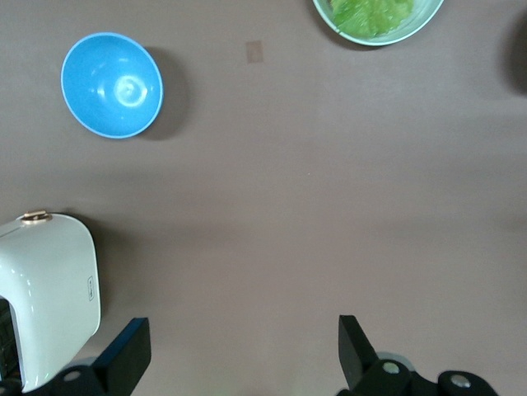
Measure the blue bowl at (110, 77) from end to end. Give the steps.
Actual size: about 13.5 cm
Edge pixels: (77, 119), (146, 50)
Size in the image = sqrt((146 - 77)^2 + (119 - 50)^2) = 98 px
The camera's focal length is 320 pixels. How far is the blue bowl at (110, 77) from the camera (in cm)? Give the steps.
Depth = focal length * actual size / size in the image = 320 * 13.5 / 98 = 44.1 cm
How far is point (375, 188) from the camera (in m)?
0.522
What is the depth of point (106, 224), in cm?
52.7
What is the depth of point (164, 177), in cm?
51.0
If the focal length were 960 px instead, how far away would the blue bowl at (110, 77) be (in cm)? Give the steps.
Depth = focal length * actual size / size in the image = 960 * 13.5 / 98 = 132.2 cm
